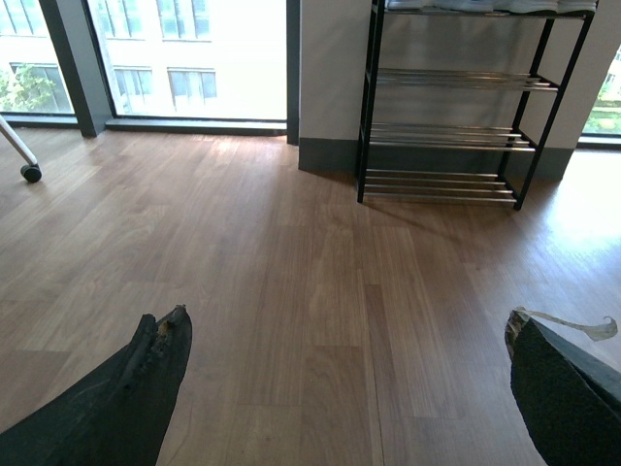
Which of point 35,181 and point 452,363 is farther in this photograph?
point 35,181

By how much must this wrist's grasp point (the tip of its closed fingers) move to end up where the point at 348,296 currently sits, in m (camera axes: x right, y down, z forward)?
(0.076, 0.104, 0.731)

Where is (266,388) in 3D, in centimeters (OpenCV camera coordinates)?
(-7.2, 25.3, 64.9)

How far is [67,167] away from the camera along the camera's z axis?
144.2 centimetres

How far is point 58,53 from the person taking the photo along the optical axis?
1.507m

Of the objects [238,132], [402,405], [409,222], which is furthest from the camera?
[238,132]

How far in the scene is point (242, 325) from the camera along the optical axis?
759mm

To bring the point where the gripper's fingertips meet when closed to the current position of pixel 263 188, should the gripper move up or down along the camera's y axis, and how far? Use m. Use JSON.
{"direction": "up", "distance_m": 0.185}

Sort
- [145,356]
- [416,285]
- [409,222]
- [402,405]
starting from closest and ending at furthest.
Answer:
[145,356] < [402,405] < [416,285] < [409,222]

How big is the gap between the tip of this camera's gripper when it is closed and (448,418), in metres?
0.606

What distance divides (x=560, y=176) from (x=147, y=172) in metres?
1.457

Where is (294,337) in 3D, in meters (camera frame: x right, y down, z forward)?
(-0.028, 0.188, 0.737)

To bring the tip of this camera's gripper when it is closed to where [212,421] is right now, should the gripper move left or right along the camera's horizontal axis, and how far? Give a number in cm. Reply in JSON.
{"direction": "left", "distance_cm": 15.9}

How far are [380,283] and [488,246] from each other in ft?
1.110

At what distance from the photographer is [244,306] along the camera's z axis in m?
0.806

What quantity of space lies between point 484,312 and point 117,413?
833 mm

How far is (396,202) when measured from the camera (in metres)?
1.199

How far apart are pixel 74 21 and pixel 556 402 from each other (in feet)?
6.243

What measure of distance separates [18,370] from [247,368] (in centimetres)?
39.7

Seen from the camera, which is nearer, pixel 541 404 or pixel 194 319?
pixel 541 404

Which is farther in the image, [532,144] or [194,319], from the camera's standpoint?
[532,144]

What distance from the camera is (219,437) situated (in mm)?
579

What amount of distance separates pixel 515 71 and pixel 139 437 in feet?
4.392

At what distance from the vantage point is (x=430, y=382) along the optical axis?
2.159 ft

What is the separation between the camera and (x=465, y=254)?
0.962 metres

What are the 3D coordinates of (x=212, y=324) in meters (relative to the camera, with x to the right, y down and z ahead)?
(-0.190, 0.170, 0.761)

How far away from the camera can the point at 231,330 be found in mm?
750
